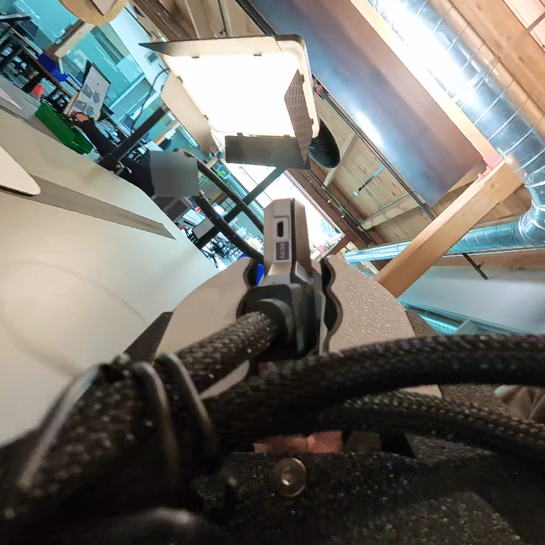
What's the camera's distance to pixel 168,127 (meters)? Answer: 3.6 m
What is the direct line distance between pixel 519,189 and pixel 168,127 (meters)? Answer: 3.6 m
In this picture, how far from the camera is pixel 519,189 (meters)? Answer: 2.0 m
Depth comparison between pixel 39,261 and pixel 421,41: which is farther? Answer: pixel 421,41
